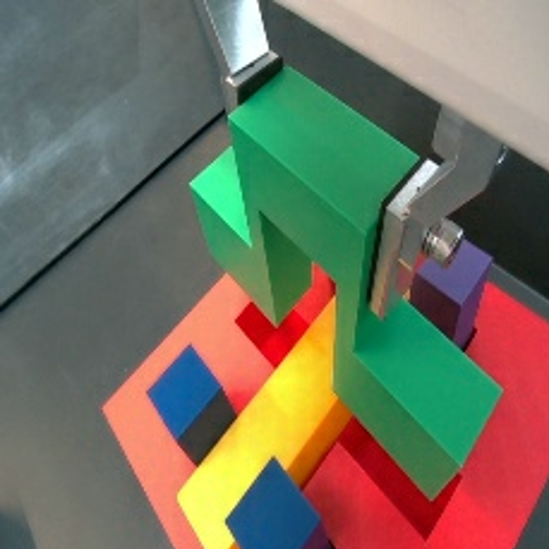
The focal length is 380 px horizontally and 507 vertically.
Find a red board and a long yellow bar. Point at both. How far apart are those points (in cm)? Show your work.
Red board: at (543, 403), depth ≈ 21.3 cm
Long yellow bar: at (257, 451), depth ≈ 19.9 cm
Offset across the image ≈ 16.3 cm
Depth offset = 21.3 - 19.9 = 1.4 cm
Total distance = √(offset across the image² + depth offset²) = √(16.3² + 1.4²) = 16.4 cm
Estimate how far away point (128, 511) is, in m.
0.280
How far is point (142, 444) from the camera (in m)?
0.243
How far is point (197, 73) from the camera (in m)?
0.480
